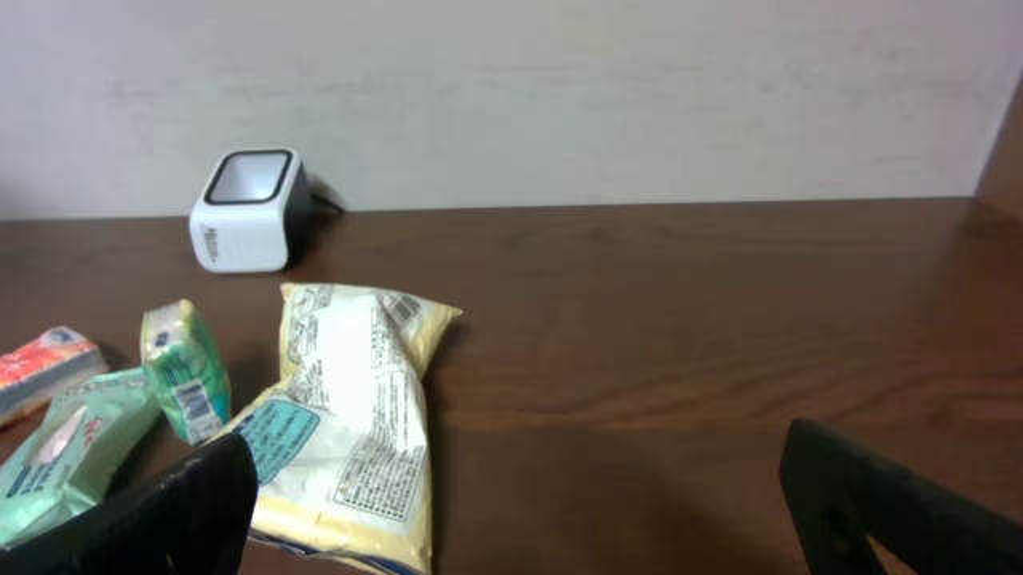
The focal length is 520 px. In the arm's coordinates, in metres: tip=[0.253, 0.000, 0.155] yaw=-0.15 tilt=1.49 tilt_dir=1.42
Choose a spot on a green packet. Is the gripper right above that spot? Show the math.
Green packet: pixel (58, 470)
Where the gripper would land: below the picture
Offset right in the picture ≈ -0.236 m
Offset up in the picture ≈ 0.117 m
Picture right, in the arm's axes = (cos(yaw), sin(yaw)) = (cos(-0.15), sin(-0.15)) = (0.989, -0.149)
Picture up, in the arm's axes = (-sin(yaw), cos(yaw)) = (0.149, 0.989)
Move = offset right * picture right + offset up * picture up = -0.236 * (0.989, -0.149) + 0.117 * (0.149, 0.989) = (-0.216, 0.151) m
Target = tip + move = (0.253, 0.000) + (-0.216, 0.151) = (0.037, 0.151) m
Distance to move = sqrt((-0.216)^2 + 0.151^2) = 0.264 m
Lined up (within 0.02 m)? 0.264 >= 0.02, so no
